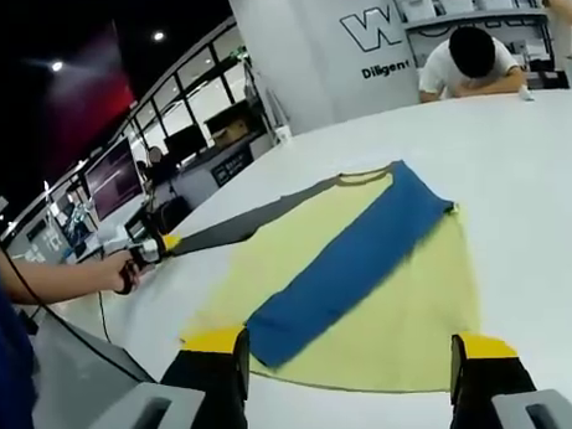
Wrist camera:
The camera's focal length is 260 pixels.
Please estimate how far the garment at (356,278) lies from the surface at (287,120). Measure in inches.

around 109.3 inches

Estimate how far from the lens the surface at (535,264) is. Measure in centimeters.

around 16.7 centimeters

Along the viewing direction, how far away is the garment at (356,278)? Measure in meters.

around 0.283 meters

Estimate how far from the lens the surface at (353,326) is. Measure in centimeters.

around 23.1 centimeters

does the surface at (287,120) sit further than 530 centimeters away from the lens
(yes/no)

no

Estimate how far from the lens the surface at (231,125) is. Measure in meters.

around 2.680 meters

